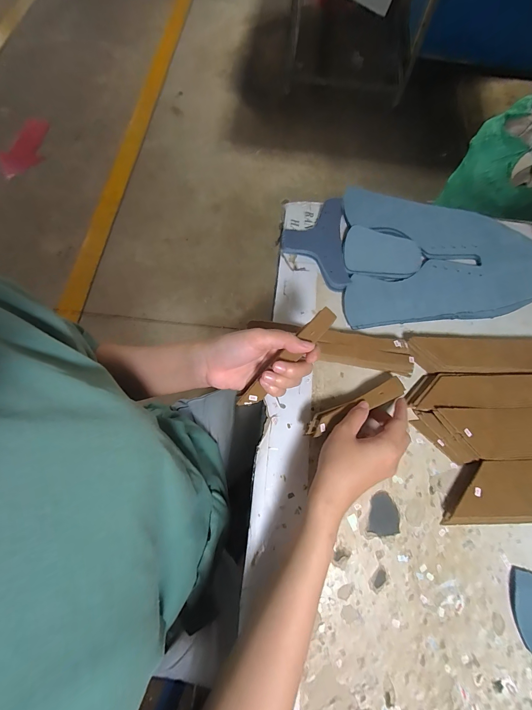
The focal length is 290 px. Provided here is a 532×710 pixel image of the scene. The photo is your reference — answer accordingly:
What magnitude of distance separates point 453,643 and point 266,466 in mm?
246

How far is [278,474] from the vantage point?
0.336 m

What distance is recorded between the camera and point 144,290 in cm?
145.7

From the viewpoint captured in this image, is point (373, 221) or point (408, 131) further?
point (408, 131)

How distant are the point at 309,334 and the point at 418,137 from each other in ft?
7.437

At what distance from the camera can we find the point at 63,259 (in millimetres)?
1422

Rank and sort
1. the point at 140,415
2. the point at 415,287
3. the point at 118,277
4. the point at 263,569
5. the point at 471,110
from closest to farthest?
the point at 140,415, the point at 263,569, the point at 415,287, the point at 118,277, the point at 471,110

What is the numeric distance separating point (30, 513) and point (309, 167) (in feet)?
6.080

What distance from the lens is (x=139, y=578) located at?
7.86 inches

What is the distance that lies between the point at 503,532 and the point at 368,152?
2.287 metres

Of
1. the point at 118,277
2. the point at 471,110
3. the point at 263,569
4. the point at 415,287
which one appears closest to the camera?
the point at 263,569

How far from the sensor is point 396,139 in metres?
1.851

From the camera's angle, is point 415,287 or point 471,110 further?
point 471,110

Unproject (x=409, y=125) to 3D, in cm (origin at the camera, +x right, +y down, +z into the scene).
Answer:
(93.2, -149.1, 178.7)

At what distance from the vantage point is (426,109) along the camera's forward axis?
1.720 m

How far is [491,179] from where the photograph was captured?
0.823 meters

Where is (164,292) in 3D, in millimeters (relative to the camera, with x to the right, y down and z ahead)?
(-500, -315, 1454)

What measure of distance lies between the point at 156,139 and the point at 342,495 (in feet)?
6.319

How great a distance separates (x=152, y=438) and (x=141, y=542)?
0.068 metres

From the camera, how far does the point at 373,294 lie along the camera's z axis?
0.390 metres

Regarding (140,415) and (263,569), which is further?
(263,569)

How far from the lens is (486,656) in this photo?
0.290 meters

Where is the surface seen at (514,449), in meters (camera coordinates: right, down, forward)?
(0.279, 0.105, 0.323)
